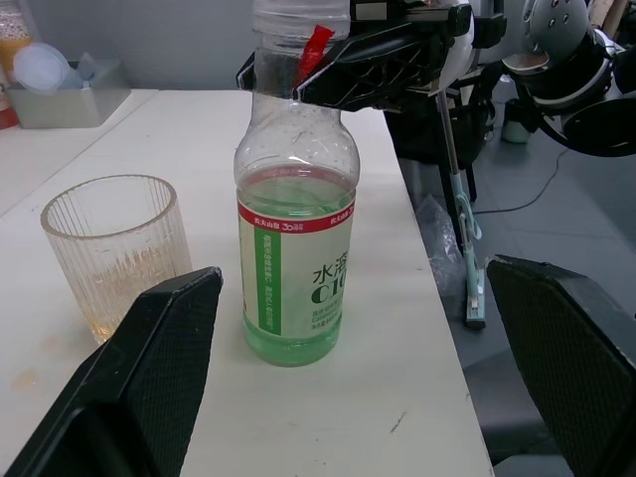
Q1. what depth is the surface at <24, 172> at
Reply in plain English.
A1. From where the picture was taken, the surface at <24, 172> is about 435 mm away.

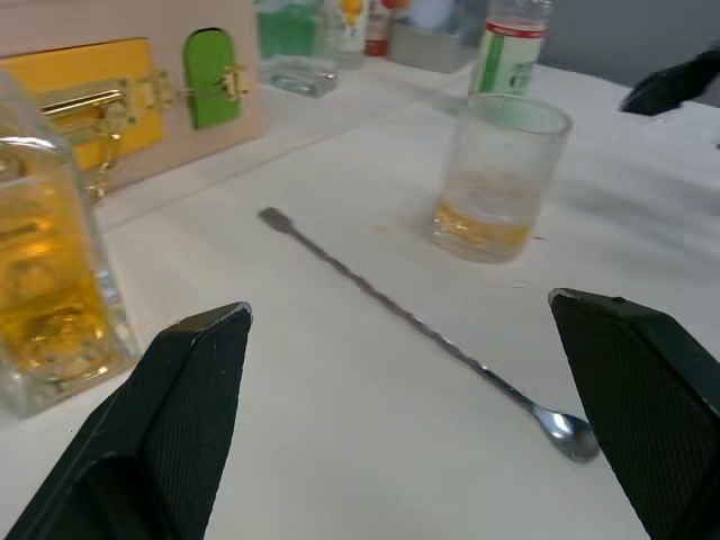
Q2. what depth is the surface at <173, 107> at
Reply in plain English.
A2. From where the picture was taken, the surface at <173, 107> is about 331 mm away.

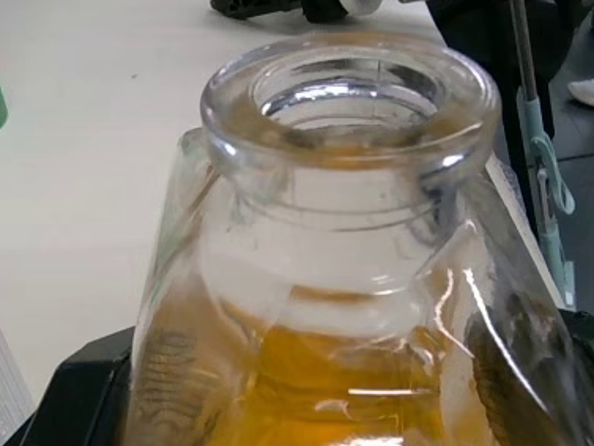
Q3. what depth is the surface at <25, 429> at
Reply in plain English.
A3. From where the picture was taken, the surface at <25, 429> is about 63 mm away.

